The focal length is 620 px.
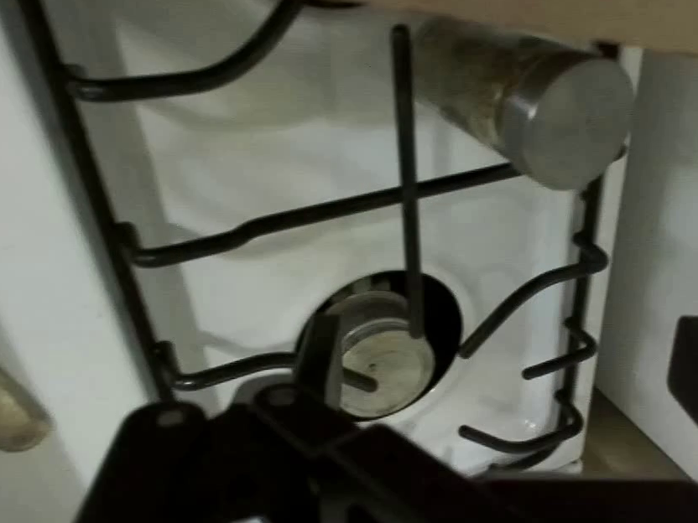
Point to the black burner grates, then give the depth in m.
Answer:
(330, 211), 0.239 m

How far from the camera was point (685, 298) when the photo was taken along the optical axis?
1.192 feet

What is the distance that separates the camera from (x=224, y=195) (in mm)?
270

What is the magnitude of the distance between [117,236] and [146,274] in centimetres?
3.1

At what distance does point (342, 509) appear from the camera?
9.4 cm

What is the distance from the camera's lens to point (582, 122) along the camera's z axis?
19.7 cm

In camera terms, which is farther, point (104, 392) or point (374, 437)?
point (104, 392)

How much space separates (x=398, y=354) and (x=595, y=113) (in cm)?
16.6

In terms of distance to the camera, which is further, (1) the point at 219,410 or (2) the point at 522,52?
(1) the point at 219,410

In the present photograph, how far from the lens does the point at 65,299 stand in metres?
0.240

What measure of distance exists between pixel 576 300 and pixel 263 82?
21.0 cm

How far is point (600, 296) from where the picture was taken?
1.135 feet

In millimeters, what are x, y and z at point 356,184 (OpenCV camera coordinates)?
(4, -36, 288)

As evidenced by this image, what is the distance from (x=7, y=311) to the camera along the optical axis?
234mm

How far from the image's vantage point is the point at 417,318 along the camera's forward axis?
0.268m

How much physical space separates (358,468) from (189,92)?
0.473 feet

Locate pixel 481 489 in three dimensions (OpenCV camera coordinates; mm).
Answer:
(18, 31, 82)

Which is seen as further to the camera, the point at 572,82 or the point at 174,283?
the point at 174,283
